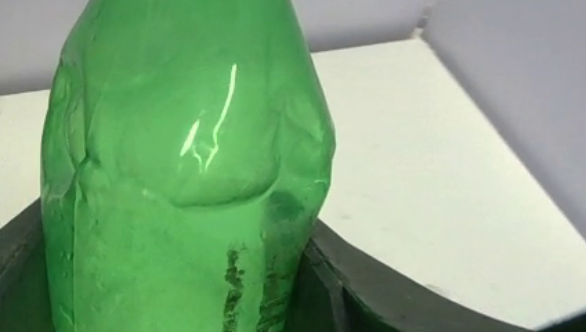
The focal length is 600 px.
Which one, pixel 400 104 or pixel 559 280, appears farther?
pixel 400 104

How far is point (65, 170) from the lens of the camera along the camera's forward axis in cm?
9.9

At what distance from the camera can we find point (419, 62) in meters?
0.970

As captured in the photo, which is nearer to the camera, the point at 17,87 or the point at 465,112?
the point at 17,87

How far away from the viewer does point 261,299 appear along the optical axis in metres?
0.111

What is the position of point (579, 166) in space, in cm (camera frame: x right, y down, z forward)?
(34.6, -0.1, 81.0)

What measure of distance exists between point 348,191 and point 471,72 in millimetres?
300

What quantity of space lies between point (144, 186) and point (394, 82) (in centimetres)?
86.2

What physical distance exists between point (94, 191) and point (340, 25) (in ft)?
2.881

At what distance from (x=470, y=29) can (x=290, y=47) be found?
877 millimetres

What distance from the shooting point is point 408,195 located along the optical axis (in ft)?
2.614

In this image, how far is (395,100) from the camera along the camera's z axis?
2.972 ft

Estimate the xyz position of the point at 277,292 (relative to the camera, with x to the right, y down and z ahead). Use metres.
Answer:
(-0.003, 0.023, 0.113)

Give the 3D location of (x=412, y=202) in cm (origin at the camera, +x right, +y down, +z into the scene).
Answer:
(14.5, 4.5, 79.2)

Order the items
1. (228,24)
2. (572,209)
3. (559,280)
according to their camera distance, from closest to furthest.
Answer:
(228,24) < (559,280) < (572,209)

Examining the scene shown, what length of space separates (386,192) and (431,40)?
330 mm

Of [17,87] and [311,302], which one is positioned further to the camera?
[17,87]

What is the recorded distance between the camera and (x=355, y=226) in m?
0.749

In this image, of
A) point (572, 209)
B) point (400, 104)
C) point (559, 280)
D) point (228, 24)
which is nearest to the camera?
point (228, 24)

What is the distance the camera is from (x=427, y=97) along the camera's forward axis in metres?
0.923

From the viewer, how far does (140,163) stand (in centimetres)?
9.3

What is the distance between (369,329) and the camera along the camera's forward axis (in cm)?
7.6

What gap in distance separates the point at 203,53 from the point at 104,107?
0.018m
